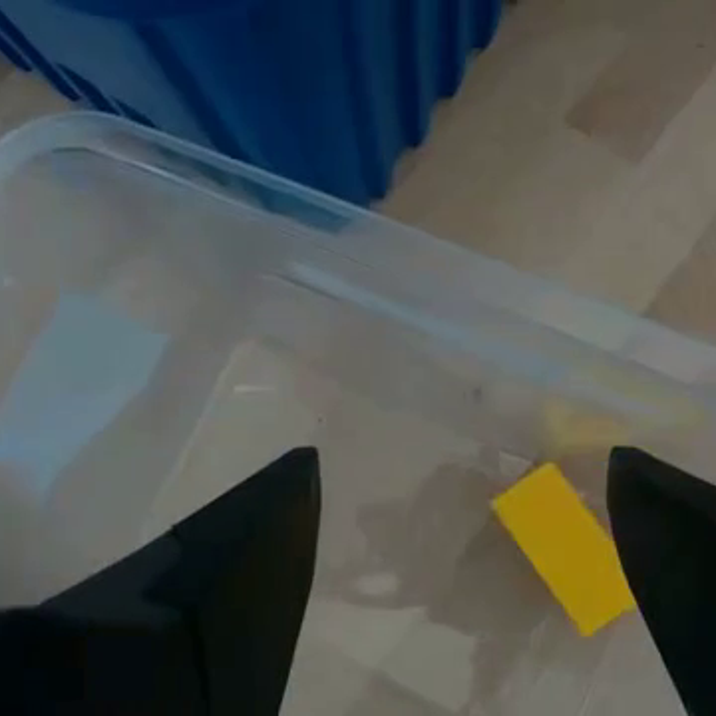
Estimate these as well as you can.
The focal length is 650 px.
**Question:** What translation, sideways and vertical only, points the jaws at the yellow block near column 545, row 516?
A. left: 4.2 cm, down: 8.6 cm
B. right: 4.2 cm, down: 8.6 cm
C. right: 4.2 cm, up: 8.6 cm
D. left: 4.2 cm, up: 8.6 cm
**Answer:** B

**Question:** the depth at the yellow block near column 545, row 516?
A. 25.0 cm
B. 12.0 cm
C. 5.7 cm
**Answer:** A

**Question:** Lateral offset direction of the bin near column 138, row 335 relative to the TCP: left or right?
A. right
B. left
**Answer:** B

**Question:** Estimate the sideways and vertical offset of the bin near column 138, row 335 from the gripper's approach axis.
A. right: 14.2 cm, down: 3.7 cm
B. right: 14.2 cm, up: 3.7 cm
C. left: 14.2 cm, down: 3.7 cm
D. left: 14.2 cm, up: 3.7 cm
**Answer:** C

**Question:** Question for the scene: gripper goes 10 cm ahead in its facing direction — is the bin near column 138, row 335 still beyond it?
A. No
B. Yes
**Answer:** B

